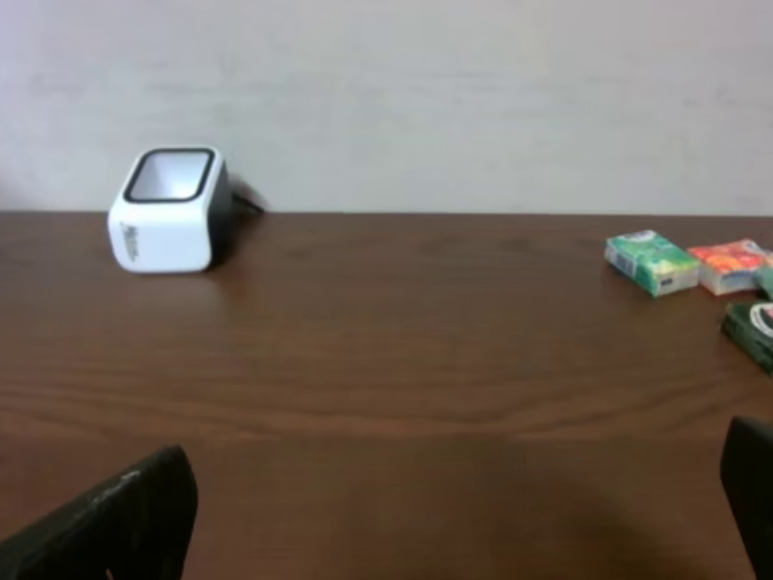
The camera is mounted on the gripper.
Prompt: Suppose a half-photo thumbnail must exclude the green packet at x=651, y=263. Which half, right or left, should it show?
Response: Left.

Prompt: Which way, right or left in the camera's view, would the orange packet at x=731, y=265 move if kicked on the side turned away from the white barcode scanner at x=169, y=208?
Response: Left.

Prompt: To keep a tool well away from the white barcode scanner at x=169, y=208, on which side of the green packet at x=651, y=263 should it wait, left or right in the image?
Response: Right.

